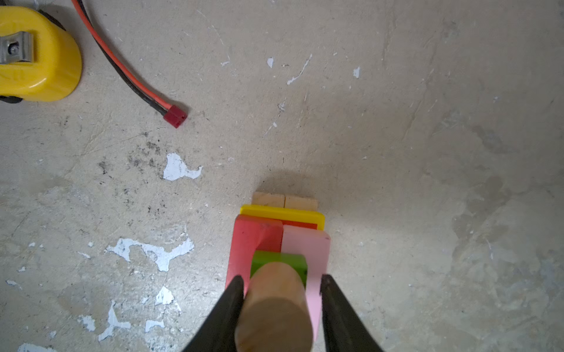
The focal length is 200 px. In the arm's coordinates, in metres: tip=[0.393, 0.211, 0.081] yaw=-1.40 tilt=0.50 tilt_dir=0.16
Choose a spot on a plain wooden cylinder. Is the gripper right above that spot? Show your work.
Plain wooden cylinder: at (273, 328)
Spot straight below the gripper: (279, 288)
Error right in the picture ~ -0.002 m
Error up in the picture ~ -0.003 m
Picture right, in the arm's axes = (cos(yaw), sin(yaw)) = (cos(-1.40), sin(-1.40)) = (0.170, -0.985)
Picture up, in the arm's axes = (-sin(yaw), cos(yaw)) = (0.985, 0.170)
Move = error right * picture right + error up * picture up = -0.002 * (0.170, -0.985) + (-0.003) * (0.985, 0.170) = (-0.003, 0.001) m
New position = tip + move = (0.393, 0.211) + (-0.003, 0.001) = (0.390, 0.212) m
Distance to move = sqrt((-0.003)**2 + 0.001**2) = 0.003 m
Lined up (within 0.02 m)? 0.003 < 0.02, so yes
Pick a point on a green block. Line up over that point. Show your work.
Green block: at (263, 257)
Spot straight below the gripper: (279, 288)
Error right in the picture ~ -0.009 m
Error up in the picture ~ 0.009 m
Picture right, in the arm's axes = (cos(yaw), sin(yaw)) = (cos(-1.40), sin(-1.40)) = (0.170, -0.985)
Picture up, in the arm's axes = (-sin(yaw), cos(yaw)) = (0.985, 0.170)
Move = error right * picture right + error up * picture up = -0.009 * (0.170, -0.985) + 0.009 * (0.985, 0.170) = (0.007, 0.010) m
New position = tip + move = (0.393, 0.211) + (0.007, 0.010) = (0.400, 0.221) m
Distance to move = sqrt(0.007**2 + 0.010**2) = 0.012 m
Lined up already (within 0.02 m)? 0.012 < 0.02, so yes
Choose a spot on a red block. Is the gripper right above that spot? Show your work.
Red block: at (257, 232)
Spot straight below the gripper: (279, 288)
Error right in the picture ~ -0.013 m
Error up in the picture ~ 0.019 m
Picture right, in the arm's axes = (cos(yaw), sin(yaw)) = (cos(-1.40), sin(-1.40)) = (0.170, -0.985)
Picture up, in the arm's axes = (-sin(yaw), cos(yaw)) = (0.985, 0.170)
Move = error right * picture right + error up * picture up = -0.013 * (0.170, -0.985) + 0.019 * (0.985, 0.170) = (0.017, 0.016) m
New position = tip + move = (0.393, 0.211) + (0.017, 0.016) = (0.410, 0.227) m
Distance to move = sqrt(0.017**2 + 0.016**2) = 0.023 m
Lined up (within 0.02 m)? 0.023 >= 0.02, so no
